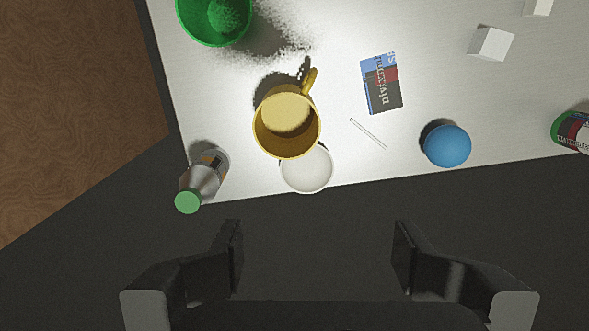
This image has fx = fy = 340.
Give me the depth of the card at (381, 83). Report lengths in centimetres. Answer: 52.0
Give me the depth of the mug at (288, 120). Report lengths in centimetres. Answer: 53.4
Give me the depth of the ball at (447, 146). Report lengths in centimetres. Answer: 48.9
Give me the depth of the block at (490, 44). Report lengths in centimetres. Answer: 46.9
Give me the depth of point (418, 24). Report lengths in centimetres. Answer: 49.4
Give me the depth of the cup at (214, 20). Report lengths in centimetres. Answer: 48.7
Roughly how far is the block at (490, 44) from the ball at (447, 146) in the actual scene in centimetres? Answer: 15.1
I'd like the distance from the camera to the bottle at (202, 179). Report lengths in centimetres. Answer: 43.6
